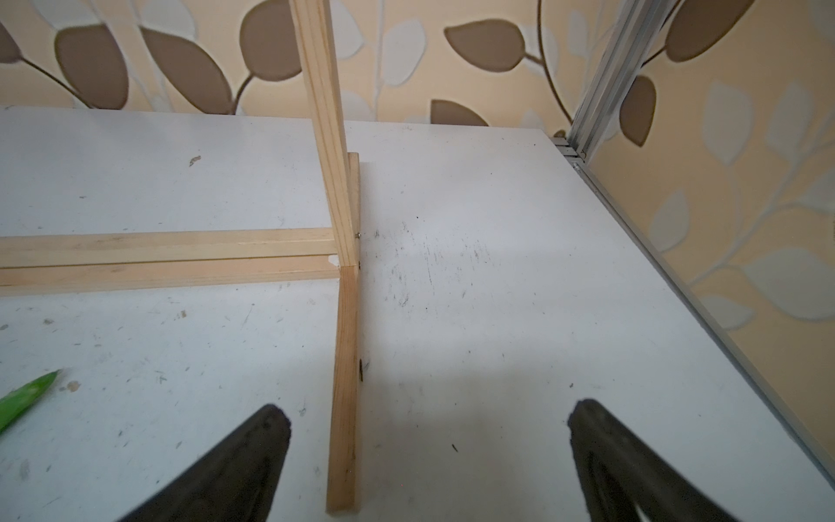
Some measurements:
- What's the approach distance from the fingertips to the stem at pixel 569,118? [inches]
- 15.5 in in the pointing direction.
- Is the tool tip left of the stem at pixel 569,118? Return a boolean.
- True
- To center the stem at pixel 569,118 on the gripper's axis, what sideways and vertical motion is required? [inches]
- It's 8.0 in to the right and 2.5 in up in the gripper's frame.
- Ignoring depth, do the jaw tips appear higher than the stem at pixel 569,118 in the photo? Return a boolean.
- False.
